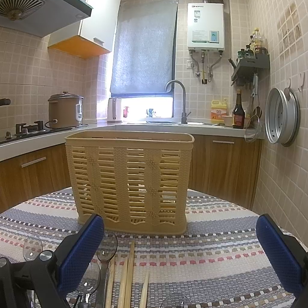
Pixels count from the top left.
* **greater camera distance (the spot at pixel <48, 209>, the spot at pixel <110, 94>):** spot at pixel <110, 94>
* **the spot at pixel <253, 110> to the spot at pixel <125, 33> dist (cm):** 158
* **distance camera to the spot at pixel <205, 21> (cm):** 135
* **range to the spot at pixel <253, 110> (cm):** 102
* **farther one between the spot at pixel <297, 161> and the spot at pixel <125, 33>:** spot at pixel <125, 33>
* **the spot at pixel <176, 128> depth from viewpoint (cm):** 120
